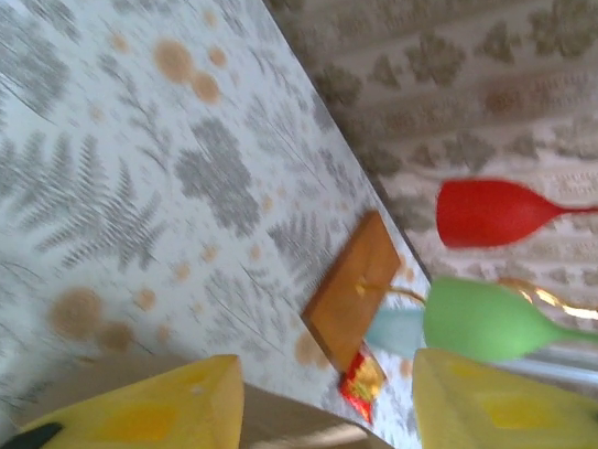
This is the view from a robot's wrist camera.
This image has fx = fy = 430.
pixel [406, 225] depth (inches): 29.3
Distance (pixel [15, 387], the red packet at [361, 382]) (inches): 17.0
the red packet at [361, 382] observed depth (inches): 24.1
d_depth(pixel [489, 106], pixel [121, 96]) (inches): 4.9
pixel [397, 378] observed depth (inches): 28.8
